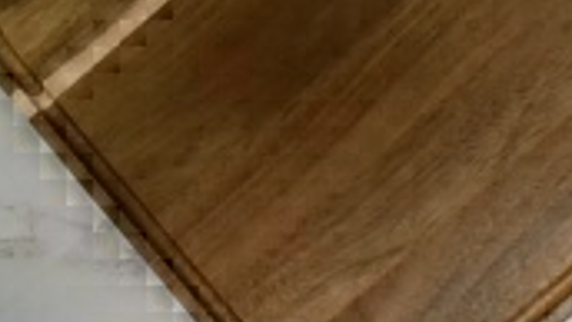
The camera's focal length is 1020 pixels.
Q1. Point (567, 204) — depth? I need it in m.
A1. Around 0.44 m

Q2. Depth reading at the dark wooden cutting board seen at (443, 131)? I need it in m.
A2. Around 0.45 m

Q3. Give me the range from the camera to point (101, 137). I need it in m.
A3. Around 0.47 m

